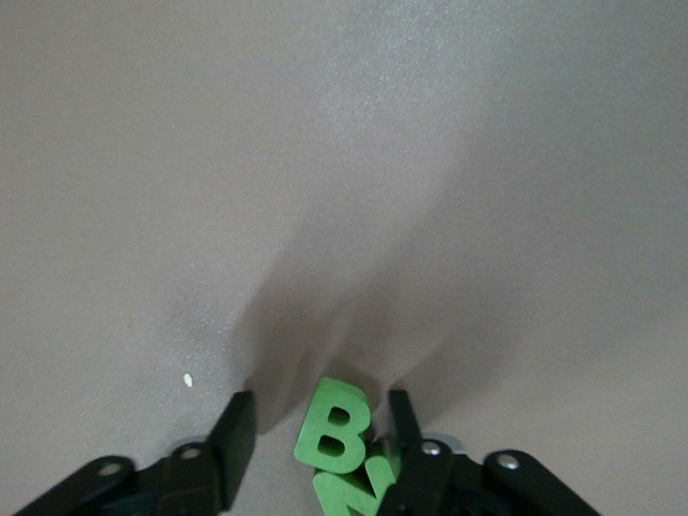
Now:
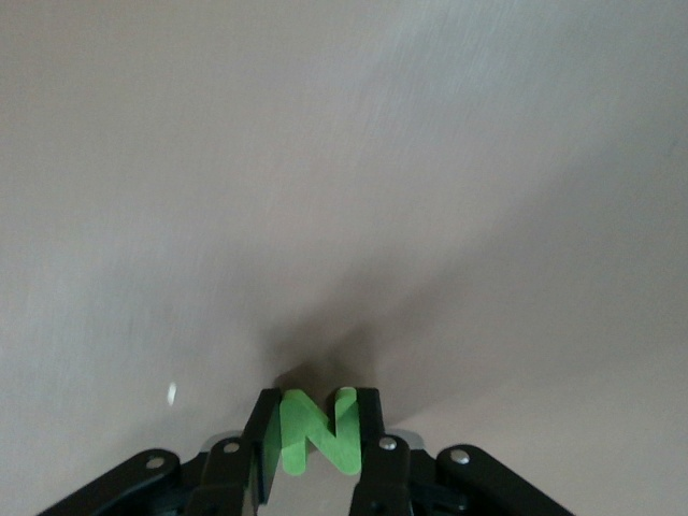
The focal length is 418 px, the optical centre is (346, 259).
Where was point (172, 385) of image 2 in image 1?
[187, 375]
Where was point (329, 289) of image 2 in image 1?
[301, 223]
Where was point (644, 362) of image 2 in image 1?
[660, 181]
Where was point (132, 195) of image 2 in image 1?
[89, 201]
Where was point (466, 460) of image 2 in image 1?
on the gripper
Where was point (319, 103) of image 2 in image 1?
[226, 46]
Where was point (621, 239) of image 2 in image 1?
[580, 59]
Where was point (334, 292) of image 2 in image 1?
[308, 224]
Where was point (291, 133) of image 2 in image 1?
[211, 85]
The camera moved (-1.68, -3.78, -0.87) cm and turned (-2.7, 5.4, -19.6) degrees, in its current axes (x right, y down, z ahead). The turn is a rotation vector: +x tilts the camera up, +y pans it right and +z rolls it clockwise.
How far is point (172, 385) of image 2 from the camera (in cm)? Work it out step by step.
Match in image 1: (187, 375)
Lens distortion: small
With the camera's turn undone = (187, 375) rotated by (2.7, -5.4, 19.6) degrees = (114, 290)
Shift in y = 290 - 385 = -95 px
Pixels from centre = 290 - 259 = 31 px
Depth = (focal length · move down - pixels from centre · move ahead) / shift = (418 · (-3.78) - 31 · (-0.87)) / (-95) = (-1580.04 - (-26.97)) / (-95) = -1553.07 / (-95) = 16.3 cm
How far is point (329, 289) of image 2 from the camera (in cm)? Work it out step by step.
Match in image 1: (301, 223)
Lens distortion: small
With the camera's turn undone = (301, 223) rotated by (2.7, -5.4, 19.6) degrees = (279, 183)
Shift in y = 183 - 289 = -106 px
Pixels from centre = 183 - 259 = -76 px
Depth = (focal length · move down - pixels from centre · move ahead) / shift = (418 · (-3.78) - (-76) · (-0.87)) / (-106) = (-1580.04 - 66.12) / (-106) = -1646.16 / (-106) = 15.5 cm
